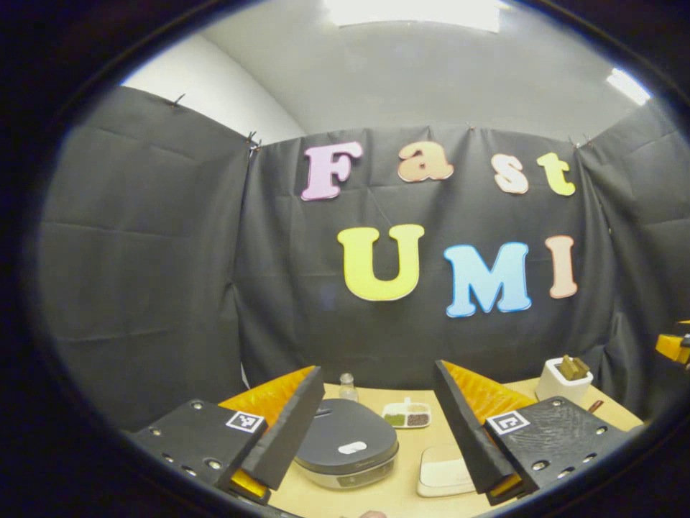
Distance of the point at (548,274) from the lens, in cm? A rough figure will do. Say it as you would aloud. Seventy-two centimetres.
Could you tell me how far apart the point at (548,274) and the point at (338,264) really are, in cm? A rough figure will do. Say it as you would aloud. Ninety-six centimetres.
Could you check which is nearer to the camera, the point at (502,421) or the point at (282,201)? The point at (502,421).
Estimate the distance that separates the point at (502,421) and the point at (493,121). In cm, please. A rough figure will do. Say it as you would aloud. Three hundred twenty-three centimetres.
At what distance from the camera does the point at (493,121) appear, in cm? A rough figure will do. Say it as you would aloud. One hundred ninety centimetres.
Range to the point at (272,271), in cm? A rough figure will do. Say it as you would aloud. One hundred six centimetres.
